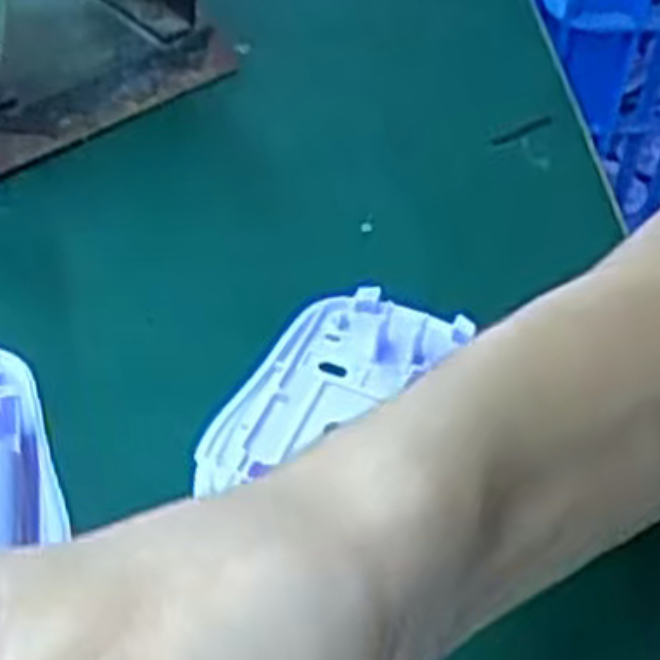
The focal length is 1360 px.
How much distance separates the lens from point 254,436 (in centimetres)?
32.2

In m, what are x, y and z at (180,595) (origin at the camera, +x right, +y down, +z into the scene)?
(-0.018, 0.031, 0.159)

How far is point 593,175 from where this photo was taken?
16.55 inches

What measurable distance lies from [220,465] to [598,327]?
0.336 feet

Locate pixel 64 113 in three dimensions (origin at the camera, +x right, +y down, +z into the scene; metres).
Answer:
(-0.077, -0.063, 0.391)

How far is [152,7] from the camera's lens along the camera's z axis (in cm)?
41.8

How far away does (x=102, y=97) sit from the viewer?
40.1cm

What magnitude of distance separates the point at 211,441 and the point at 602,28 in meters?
0.361

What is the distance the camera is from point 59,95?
393 millimetres

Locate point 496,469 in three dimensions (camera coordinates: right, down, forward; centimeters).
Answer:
(2.6, 2.2, 21.3)

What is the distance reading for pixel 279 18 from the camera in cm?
45.4

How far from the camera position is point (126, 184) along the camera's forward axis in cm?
39.0

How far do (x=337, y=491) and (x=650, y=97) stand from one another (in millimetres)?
491

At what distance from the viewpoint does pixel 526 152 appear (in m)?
0.419

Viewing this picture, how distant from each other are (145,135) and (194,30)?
4.3 cm

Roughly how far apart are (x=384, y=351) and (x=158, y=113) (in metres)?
0.113

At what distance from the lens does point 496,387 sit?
0.220 metres
